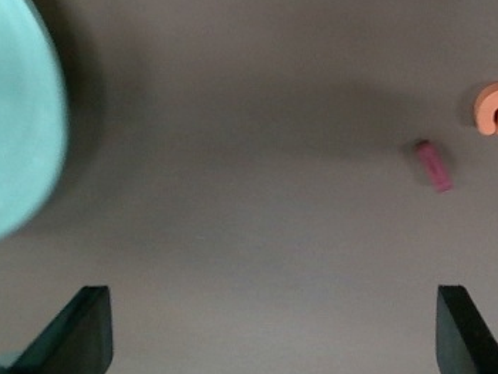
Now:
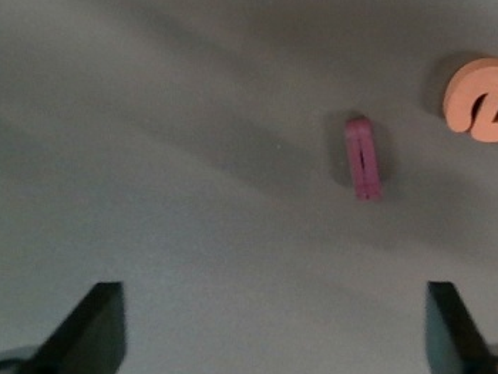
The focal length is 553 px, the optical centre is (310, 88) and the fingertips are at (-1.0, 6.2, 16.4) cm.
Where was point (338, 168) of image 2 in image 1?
[419, 175]
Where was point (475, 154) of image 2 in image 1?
out of view
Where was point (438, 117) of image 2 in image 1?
[474, 128]
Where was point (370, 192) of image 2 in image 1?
[445, 187]
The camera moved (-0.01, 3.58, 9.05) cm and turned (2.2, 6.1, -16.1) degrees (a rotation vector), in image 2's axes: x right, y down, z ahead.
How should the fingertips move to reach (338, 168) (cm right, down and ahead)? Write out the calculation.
In image 1: (419, 175)
Lens distortion: small
With the camera's turn undone = (419, 175) rotated by (-2.2, -6.1, 16.1) degrees = (329, 214)
Parallax in y = 214 − 168 = 46 px
Pixels from centre = 214 − 88 = 126 px
Depth = (focal length × move down − pixels from centre × move ahead) / parallax = (553 × 3.58 − 126 × 9.05) / 46 = (1979.74 − 1140.3) / 46 = 839.44 / 46 = 18.2 cm
Right of the camera = (x − centre x) × depth / focal length = (338 − 310) × 18.2 / 553 = 0.9 cm
Down from the camera = (y − centre y) × depth / focal length = (168 − 88) × 18.2 / 553 = 2.6 cm
From the fingertips = (right, down, depth) − fingertips = (0.9, 2.6, 18.2) − (-1.0, 6.2, 16.4) = (1.9, -3.6, 1.8) cm
Between the fingers? no
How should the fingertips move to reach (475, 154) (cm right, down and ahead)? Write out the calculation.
In image 1: out of view, so can't triangulate
Estimated depth ≈ 17.8 cm
Right of the camera = (x − centre x) × depth / focal length = (475 − 310) × 17.8 / 553 = 5.3 cm
Down from the camera = (y − centre y) × depth / focal length = (154 − 88) × 17.8 / 553 = 2.1 cm
From the fingertips = (right, down, depth) − fingertips = (5.3, 2.1, 17.8) − (-1.0, 6.2, 16.4) = (6.3, -4.1, 1.4) cm
Between the fingers? no
